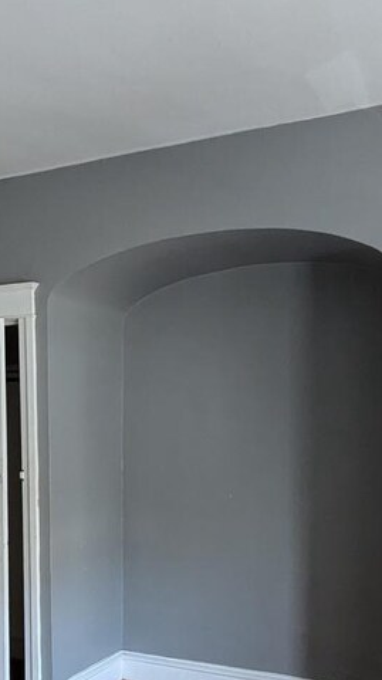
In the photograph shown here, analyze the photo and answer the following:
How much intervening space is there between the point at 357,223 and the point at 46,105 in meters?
1.31

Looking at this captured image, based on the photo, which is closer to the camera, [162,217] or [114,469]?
[162,217]

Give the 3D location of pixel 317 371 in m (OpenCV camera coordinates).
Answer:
(0.64, 0.18, 4.06)

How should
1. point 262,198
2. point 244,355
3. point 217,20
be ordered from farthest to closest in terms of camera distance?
point 244,355, point 262,198, point 217,20

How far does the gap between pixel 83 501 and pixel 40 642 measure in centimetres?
78

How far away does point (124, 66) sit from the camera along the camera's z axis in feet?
9.42

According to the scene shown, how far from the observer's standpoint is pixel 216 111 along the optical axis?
3297 mm

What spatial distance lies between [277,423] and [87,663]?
169cm

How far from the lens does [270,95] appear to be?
3162 mm

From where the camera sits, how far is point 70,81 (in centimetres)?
297

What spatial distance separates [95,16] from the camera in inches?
99.1

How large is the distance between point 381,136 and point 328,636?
2.37 m

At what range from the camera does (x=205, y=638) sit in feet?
13.6

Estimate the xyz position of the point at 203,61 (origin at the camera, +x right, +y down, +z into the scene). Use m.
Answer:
(0.03, -0.91, 2.86)

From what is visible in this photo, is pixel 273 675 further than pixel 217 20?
Yes

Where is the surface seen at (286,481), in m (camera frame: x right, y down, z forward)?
(0.50, 0.76, 4.06)

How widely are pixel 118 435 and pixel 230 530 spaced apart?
869 mm

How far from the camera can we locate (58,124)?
3.36 m

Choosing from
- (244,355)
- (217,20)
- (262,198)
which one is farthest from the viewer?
(244,355)

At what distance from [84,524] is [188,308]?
1333 millimetres

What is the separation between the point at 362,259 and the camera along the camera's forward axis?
3742 mm

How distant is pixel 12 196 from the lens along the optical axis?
4001mm

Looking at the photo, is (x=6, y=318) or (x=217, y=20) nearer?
(x=217, y=20)
